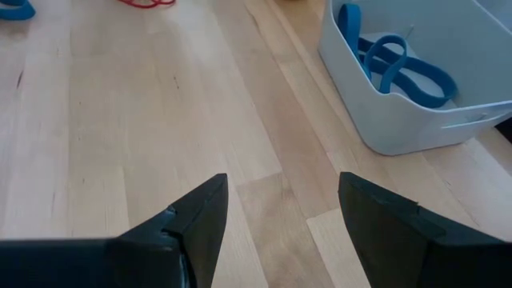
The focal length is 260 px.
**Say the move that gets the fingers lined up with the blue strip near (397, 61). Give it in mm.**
Right by 159 mm, then up by 39 mm.

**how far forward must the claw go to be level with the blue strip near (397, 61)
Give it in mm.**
229 mm.

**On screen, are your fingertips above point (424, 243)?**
Yes.

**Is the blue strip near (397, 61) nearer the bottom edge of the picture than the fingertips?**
No.

